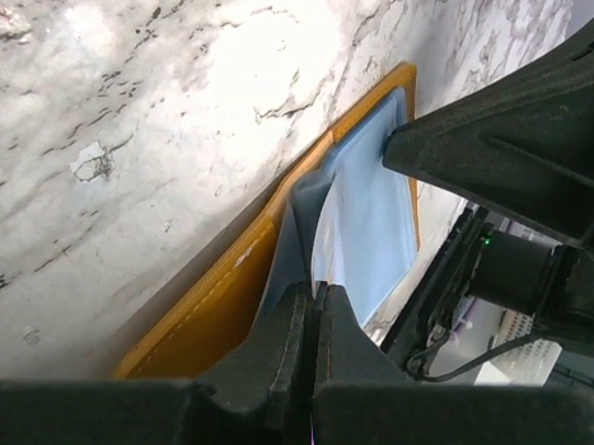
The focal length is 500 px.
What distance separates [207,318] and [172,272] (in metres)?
0.02

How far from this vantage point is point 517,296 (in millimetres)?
387

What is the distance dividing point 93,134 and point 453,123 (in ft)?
0.41

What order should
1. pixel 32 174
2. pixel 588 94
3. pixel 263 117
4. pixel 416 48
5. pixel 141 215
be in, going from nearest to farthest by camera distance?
pixel 32 174 → pixel 141 215 → pixel 263 117 → pixel 588 94 → pixel 416 48

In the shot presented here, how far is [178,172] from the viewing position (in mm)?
117

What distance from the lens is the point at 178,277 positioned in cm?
12.8

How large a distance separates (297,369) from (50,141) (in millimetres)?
59

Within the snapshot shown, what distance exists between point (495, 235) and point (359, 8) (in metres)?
0.30

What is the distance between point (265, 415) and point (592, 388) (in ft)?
8.79

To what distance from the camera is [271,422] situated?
65 millimetres

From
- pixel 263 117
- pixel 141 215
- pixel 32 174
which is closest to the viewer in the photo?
pixel 32 174

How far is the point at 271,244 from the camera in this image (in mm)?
147

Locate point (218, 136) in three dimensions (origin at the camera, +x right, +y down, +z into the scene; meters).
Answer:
(-0.019, -0.021, 0.124)

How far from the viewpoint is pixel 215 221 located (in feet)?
0.44

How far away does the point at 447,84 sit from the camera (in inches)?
9.89

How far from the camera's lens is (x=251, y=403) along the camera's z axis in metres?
0.07

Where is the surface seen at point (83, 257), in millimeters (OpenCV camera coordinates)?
(-42, 7, 103)

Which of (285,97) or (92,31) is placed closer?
(92,31)

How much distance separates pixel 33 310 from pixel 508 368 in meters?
1.01

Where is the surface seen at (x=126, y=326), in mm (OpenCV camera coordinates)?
(-39, 24, 118)

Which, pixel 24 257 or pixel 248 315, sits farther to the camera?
pixel 248 315

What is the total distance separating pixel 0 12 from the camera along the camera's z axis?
7.7 centimetres

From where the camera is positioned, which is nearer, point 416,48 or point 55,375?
point 55,375
